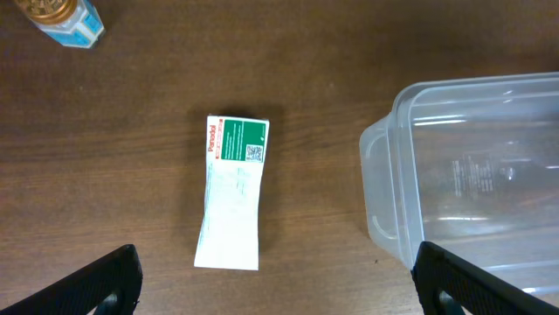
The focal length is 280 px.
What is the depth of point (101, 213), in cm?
24.6
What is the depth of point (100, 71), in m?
0.257
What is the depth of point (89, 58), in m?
0.257
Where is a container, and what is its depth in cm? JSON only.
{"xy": [460, 149], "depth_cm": 27.5}
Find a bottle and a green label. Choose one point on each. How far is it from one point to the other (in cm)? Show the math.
Bottle: pixel (66, 18), depth ≈ 21.6 cm
Green label: pixel (243, 132), depth ≈ 23.2 cm
Difference in the image plane ≈ 16.0 cm
Depth difference = 23.2 - 21.6 = 1.6 cm
Distance = sqrt(difference in the image plane^2 + depth difference^2) = sqrt(16.0^2 + 1.6^2) = 16.1 cm
